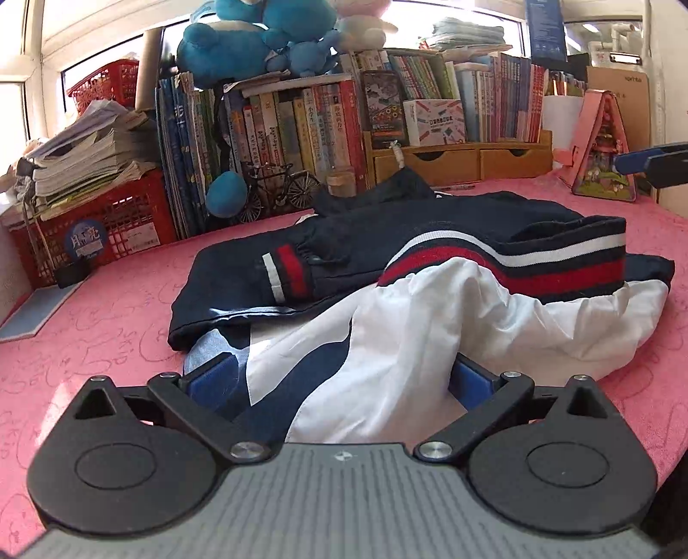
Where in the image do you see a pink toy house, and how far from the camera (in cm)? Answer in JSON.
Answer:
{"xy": [602, 158], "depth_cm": 49.1}

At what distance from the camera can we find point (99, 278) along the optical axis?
434 millimetres

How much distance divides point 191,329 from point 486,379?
0.218 m

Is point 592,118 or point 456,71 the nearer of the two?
point 592,118

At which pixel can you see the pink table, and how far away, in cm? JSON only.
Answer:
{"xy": [107, 318], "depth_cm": 31.3}

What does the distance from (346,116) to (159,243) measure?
40.7 centimetres

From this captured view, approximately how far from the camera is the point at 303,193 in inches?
22.81

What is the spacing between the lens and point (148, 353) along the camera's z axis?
0.816ft

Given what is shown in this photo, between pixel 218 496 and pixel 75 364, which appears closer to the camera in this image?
pixel 218 496

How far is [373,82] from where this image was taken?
0.553m

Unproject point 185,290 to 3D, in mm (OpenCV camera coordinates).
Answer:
(-155, 12, 291)

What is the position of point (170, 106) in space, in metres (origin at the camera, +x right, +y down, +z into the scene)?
(-0.288, -0.288, 0.426)

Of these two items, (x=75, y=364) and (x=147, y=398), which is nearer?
(x=147, y=398)

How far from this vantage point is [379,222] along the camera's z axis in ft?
1.210

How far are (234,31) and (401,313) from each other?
1.865 feet

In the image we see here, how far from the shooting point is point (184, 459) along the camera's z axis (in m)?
0.052

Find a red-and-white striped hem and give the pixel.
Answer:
[516, 262]

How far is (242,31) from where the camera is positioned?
42.3cm

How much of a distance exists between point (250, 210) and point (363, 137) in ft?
0.806

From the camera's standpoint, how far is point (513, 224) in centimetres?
34.5

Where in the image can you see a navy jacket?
(452,224)
